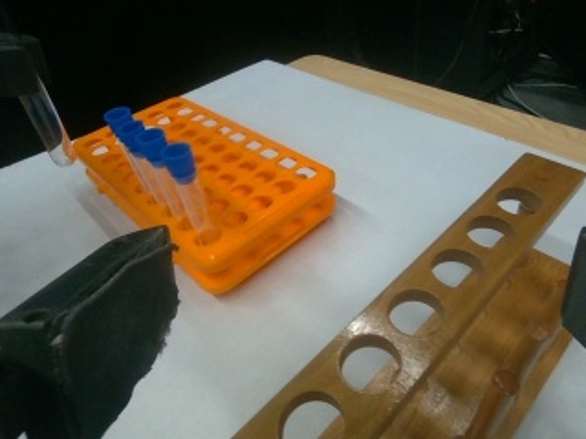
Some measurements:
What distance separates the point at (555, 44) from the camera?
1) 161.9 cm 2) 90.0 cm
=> 1
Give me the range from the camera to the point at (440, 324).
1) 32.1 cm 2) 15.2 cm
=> 2
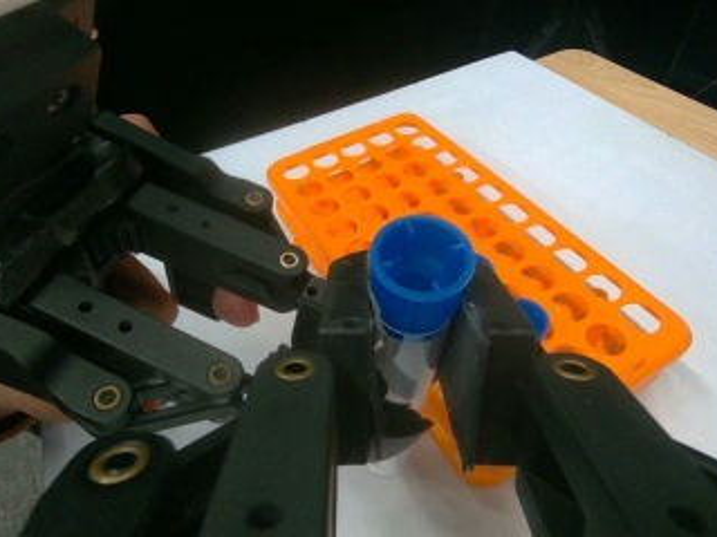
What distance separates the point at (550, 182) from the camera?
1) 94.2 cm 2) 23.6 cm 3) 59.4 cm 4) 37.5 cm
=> 4
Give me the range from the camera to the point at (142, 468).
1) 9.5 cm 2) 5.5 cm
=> 2
